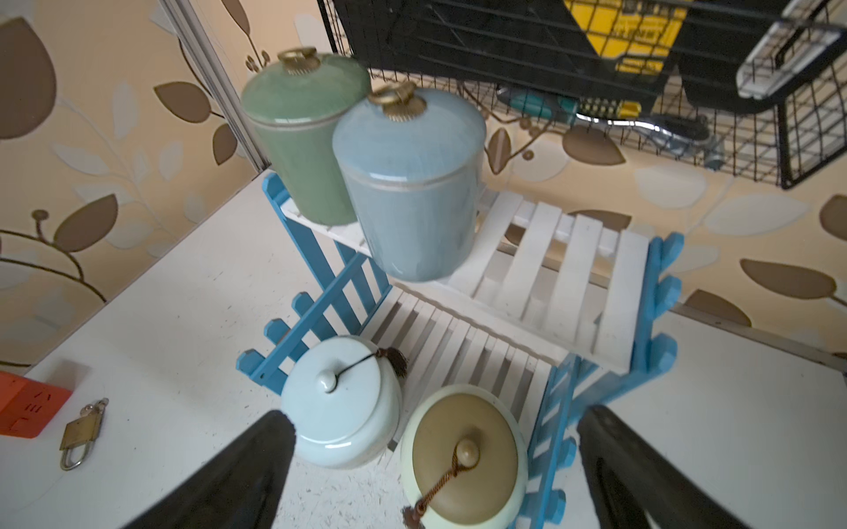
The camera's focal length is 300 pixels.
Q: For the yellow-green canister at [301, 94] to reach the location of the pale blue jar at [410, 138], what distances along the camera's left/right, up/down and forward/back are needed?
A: Right 0.064m, down 0.034m and back 0.027m.
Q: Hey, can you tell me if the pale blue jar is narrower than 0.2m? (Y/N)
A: Y.
